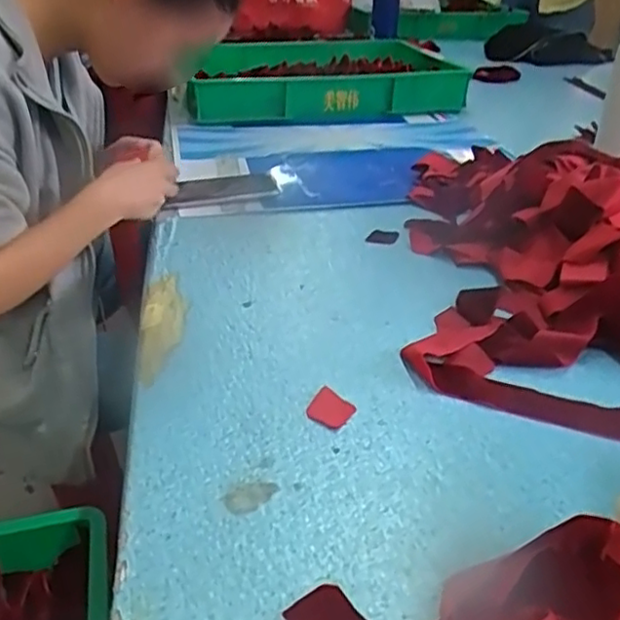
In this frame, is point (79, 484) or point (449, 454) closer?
point (449, 454)

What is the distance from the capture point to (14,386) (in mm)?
745

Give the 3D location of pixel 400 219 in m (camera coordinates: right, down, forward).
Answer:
(0.114, -0.114, 0.839)

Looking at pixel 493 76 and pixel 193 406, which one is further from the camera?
pixel 493 76

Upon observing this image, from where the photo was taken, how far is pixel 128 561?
38.6cm

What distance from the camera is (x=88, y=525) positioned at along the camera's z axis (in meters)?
0.624

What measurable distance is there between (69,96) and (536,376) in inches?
29.06

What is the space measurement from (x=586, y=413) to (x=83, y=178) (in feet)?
1.842

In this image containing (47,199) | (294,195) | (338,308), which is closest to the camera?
(338,308)

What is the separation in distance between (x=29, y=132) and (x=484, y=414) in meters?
0.514

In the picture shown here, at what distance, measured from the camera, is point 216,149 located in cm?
110.2

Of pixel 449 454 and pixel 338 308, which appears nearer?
pixel 449 454

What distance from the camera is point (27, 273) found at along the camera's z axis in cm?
65.8

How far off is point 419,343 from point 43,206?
0.418m

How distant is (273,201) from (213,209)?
81 millimetres

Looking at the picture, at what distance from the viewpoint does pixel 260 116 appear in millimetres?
1180

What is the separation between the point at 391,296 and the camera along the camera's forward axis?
67.0cm

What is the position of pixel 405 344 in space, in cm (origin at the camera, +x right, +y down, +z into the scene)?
(8.6, 3.1, 59.8)

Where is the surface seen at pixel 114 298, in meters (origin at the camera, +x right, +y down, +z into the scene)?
(-0.324, -0.019, 1.094)

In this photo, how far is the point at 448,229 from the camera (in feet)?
2.637

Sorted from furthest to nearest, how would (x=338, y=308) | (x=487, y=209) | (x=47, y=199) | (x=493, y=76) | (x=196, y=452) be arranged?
1. (x=493, y=76)
2. (x=487, y=209)
3. (x=47, y=199)
4. (x=338, y=308)
5. (x=196, y=452)

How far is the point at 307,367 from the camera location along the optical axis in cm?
56.3

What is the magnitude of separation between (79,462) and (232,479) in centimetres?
42.6
